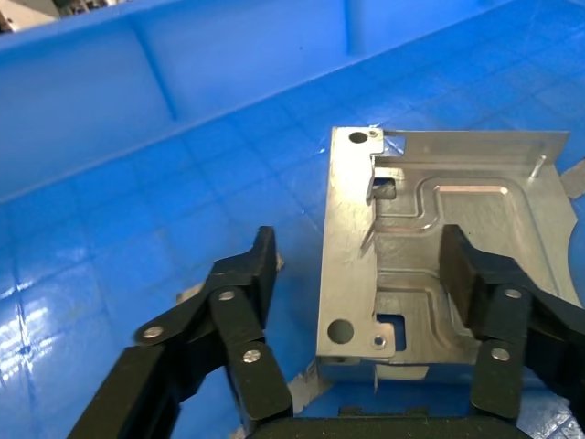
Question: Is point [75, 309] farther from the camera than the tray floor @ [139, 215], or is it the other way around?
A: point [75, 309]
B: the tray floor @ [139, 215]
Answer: B

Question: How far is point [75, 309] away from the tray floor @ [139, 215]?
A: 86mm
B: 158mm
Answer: A

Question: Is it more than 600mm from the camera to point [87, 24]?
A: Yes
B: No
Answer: B

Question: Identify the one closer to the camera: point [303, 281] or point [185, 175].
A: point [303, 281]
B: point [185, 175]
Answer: A

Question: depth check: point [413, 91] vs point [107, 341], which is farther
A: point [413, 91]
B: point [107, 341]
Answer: A

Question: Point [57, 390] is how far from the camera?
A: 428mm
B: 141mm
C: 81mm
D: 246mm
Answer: D

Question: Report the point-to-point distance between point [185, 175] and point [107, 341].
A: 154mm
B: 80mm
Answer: A

